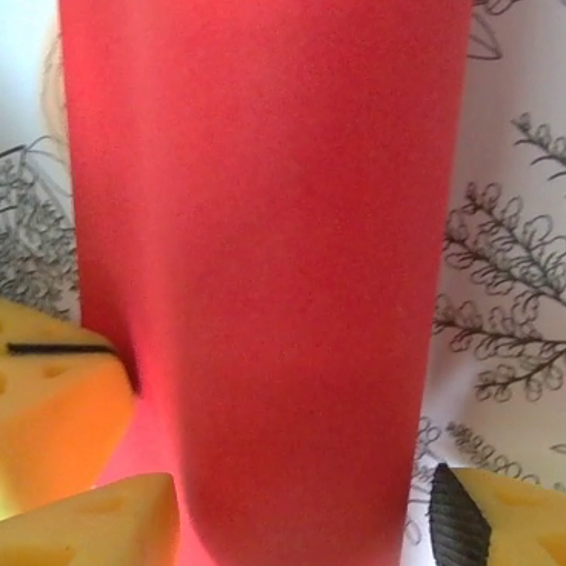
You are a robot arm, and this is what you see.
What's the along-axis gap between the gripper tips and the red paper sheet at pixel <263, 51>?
0.8cm

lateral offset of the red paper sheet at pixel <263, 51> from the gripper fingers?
0.6cm to the left

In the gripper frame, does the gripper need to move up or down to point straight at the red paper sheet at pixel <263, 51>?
up

